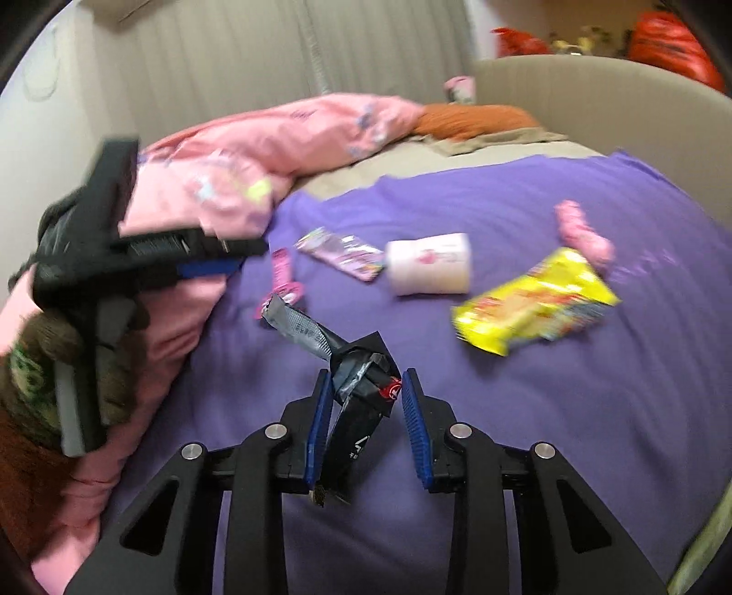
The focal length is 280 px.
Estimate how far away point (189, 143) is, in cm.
37.8
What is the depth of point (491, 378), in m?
0.166
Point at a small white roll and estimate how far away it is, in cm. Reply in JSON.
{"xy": [428, 265], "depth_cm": 22.3}
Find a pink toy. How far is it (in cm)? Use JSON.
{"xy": [575, 232], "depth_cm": 23.0}
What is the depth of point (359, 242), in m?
0.293
